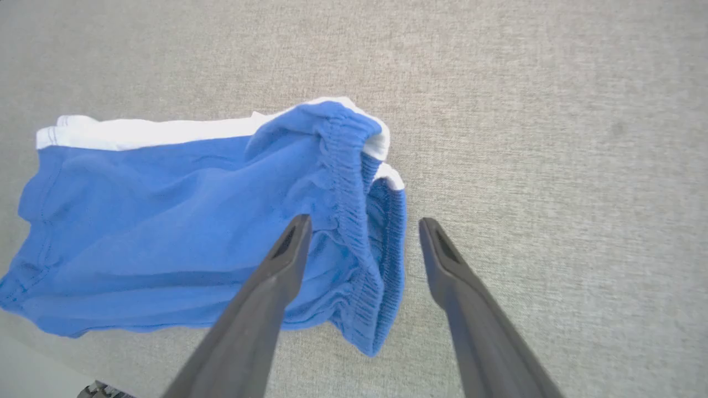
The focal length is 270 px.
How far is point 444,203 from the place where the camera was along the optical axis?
0.490ft

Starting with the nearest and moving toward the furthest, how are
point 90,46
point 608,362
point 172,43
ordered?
1. point 608,362
2. point 172,43
3. point 90,46

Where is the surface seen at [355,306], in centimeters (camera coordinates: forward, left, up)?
(13.1, 0.0, -5.2)

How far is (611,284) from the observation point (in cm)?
12.7

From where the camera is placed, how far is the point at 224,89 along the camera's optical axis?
0.646 feet

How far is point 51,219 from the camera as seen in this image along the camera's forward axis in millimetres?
218

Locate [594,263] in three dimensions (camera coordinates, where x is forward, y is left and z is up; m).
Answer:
(0.130, -0.116, -0.032)

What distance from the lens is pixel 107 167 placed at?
0.200 metres

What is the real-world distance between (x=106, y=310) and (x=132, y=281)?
34 millimetres

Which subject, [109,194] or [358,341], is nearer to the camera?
[358,341]

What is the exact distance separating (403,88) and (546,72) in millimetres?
79

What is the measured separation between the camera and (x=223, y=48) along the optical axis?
0.206 metres

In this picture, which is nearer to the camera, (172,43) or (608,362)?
(608,362)

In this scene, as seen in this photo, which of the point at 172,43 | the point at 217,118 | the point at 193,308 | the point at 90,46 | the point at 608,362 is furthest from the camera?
the point at 90,46

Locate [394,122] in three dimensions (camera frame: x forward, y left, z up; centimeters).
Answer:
(16.3, -2.4, 4.4)

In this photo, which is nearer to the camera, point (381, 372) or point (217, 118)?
point (381, 372)

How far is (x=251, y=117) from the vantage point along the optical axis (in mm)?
185

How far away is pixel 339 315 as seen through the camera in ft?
0.475

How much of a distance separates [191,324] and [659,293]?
257mm

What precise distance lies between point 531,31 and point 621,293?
0.148 metres

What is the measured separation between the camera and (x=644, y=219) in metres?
0.127

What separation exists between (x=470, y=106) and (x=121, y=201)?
0.811ft

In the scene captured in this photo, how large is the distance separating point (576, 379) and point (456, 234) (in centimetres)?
8.6
